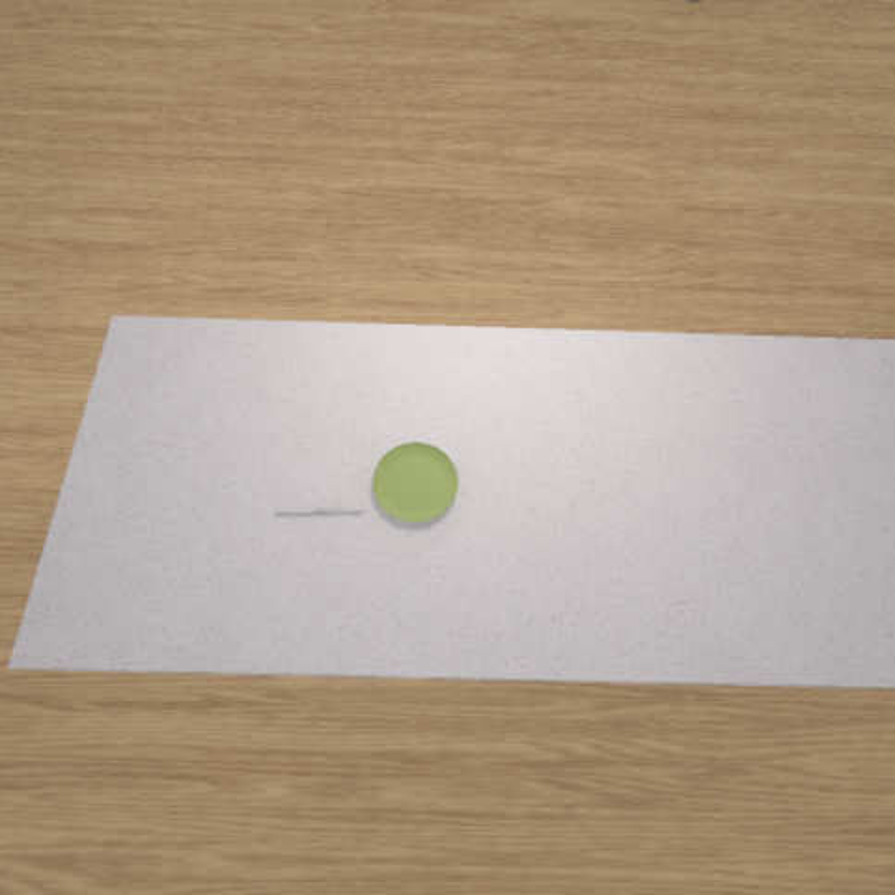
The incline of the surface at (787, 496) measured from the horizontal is 0°.
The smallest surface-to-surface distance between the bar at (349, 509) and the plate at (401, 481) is 25 millimetres.
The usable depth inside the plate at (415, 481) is 10 millimetres.
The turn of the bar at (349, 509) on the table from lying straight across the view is 3°.
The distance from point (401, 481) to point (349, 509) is 100 millimetres.
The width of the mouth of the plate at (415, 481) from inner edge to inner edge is 141 millimetres.
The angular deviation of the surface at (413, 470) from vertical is 90°.
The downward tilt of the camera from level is 66°.
